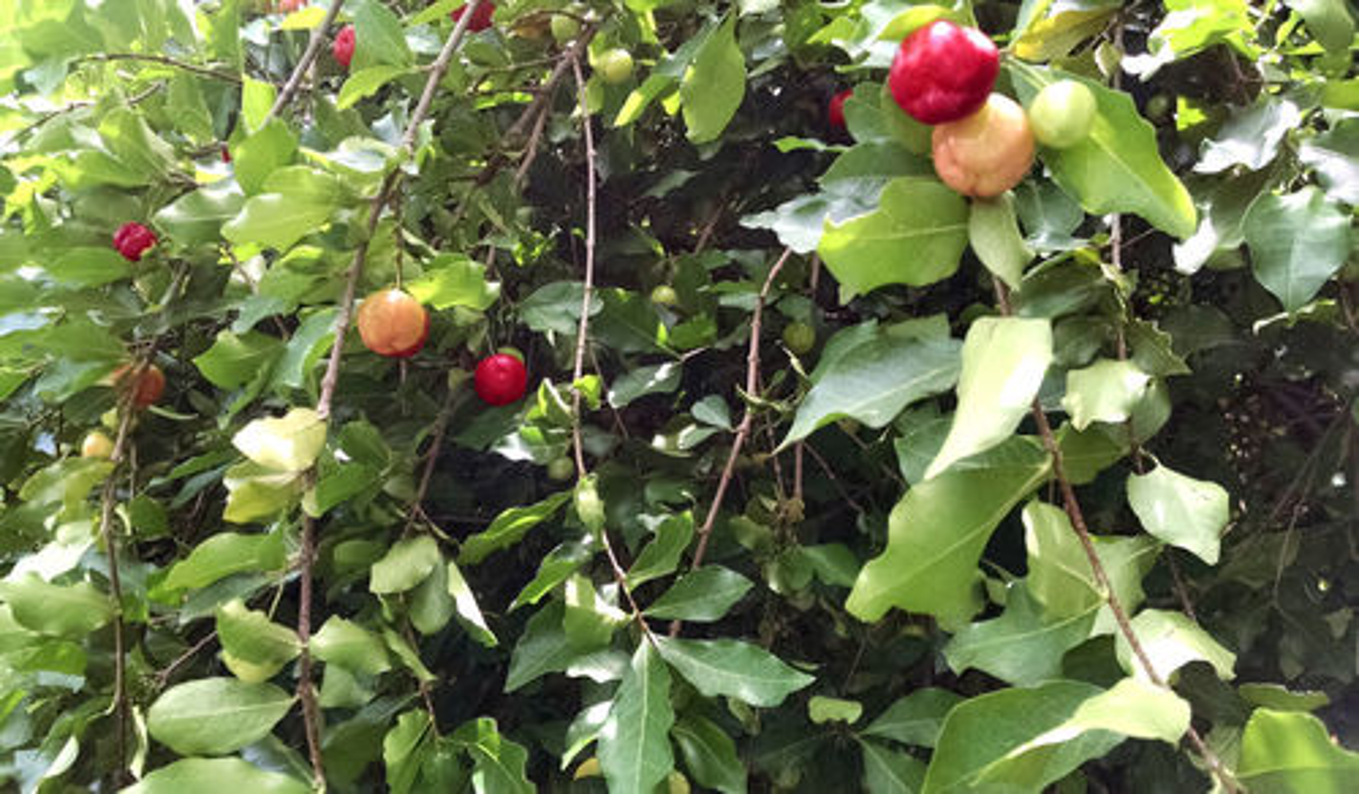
camera range to the ripe red cherry seen at (944, 72) (centimeters) ... 27.8
direct distance the tree branch seen at (746, 420)–the yellow-orange fruit seen at (985, 148) (centimeters) ... 13.2
lens-to-yellow-orange fruit seen at (985, 148) distance (centimeters) ... 28.2
viewer distance to point (1352, 297) (centimeters) ... 36.6
distant one of the thin twig seen at (585, 338), the green leaf seen at (947, 534) ... thin twig
the tree branch seen at (746, 420) depth (centimeters) ... 39.2
